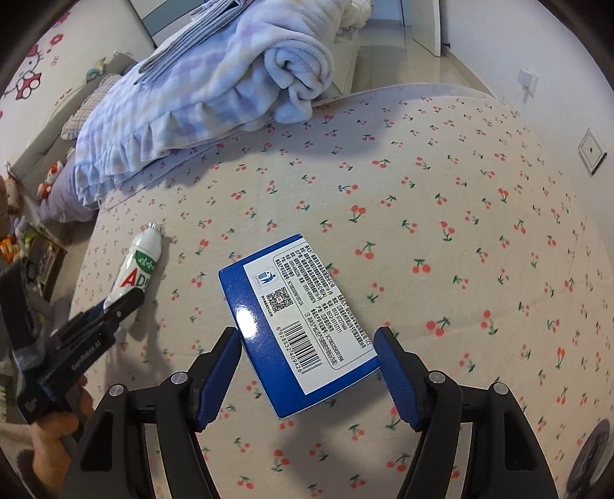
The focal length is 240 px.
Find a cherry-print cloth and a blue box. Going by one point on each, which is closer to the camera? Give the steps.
Cherry-print cloth: pixel (436, 210), depth ≈ 17.4 cm
Blue box: pixel (307, 347), depth ≈ 10.8 cm
Depths: 10.8 < 17.4
Answer: blue box
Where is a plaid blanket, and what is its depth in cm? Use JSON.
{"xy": [263, 68], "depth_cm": 16.5}
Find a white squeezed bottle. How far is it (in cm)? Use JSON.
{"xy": [141, 258], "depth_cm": 19.4}
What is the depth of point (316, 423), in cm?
13.5
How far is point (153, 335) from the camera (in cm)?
19.2
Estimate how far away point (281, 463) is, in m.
0.126
